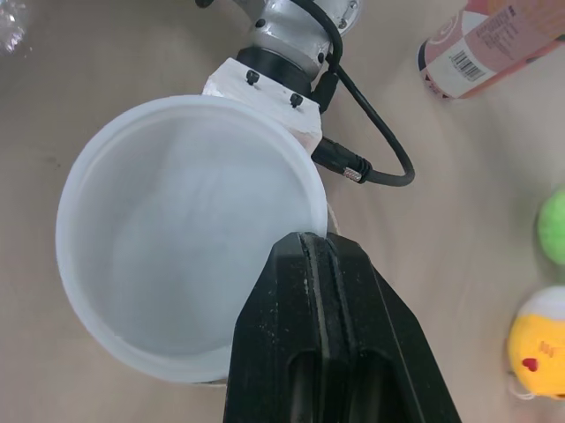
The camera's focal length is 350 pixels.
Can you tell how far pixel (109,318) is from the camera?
9.2 cm
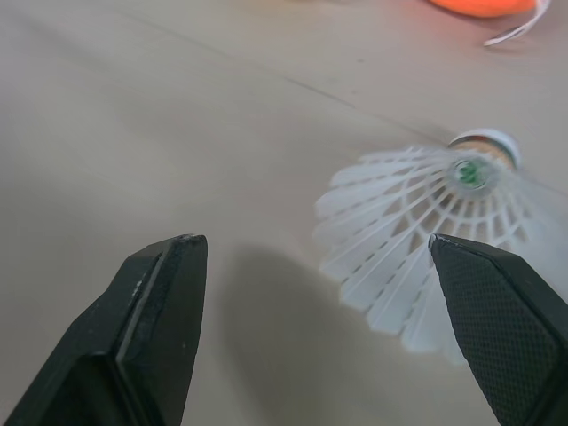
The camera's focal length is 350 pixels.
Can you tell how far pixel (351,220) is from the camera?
12.5 cm
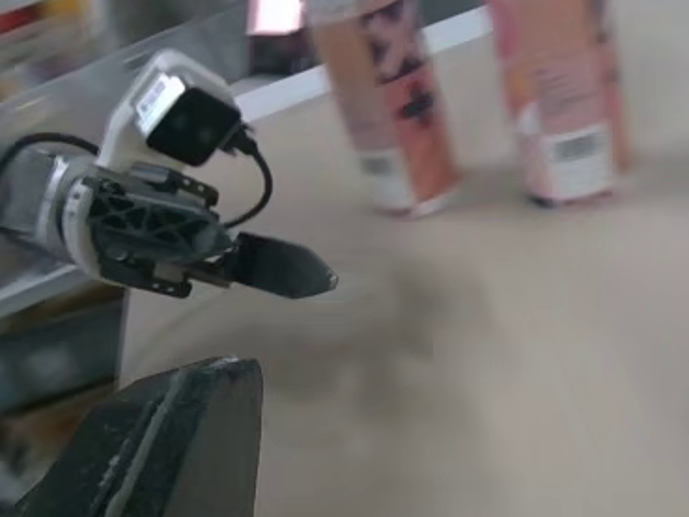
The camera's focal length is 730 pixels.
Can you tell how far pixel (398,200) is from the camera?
48.5 cm
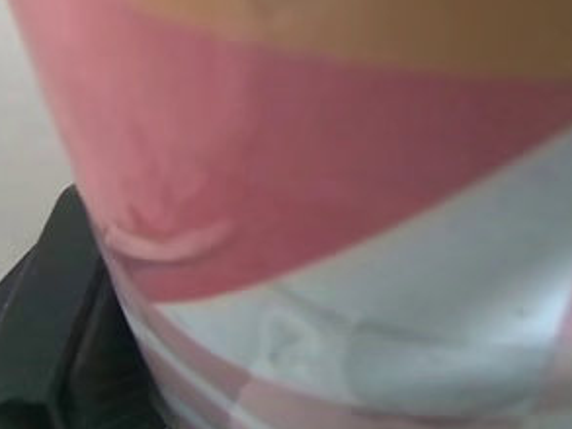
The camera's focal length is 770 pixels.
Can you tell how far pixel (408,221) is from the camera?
5.0 cm
